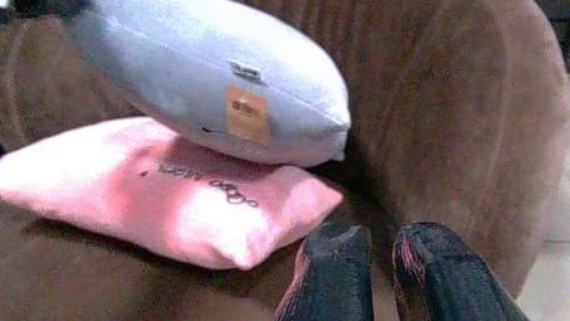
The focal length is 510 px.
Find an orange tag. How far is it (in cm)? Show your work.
Position in the image: (247, 107)
Edge pixels: (226, 116), (268, 114)
Apparent size = sqrt((268 - 226)**2 + (116 - 114)**2) = 42 px
Real size ~ 4.4 cm
Distance = focal length * real size / apparent size = 510 * 4.4 / 42 = 53.4 cm
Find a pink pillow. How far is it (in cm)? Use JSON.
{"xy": [123, 179], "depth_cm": 59.1}
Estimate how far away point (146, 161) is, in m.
0.612
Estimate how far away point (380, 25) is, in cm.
71.9
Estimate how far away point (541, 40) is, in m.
0.603
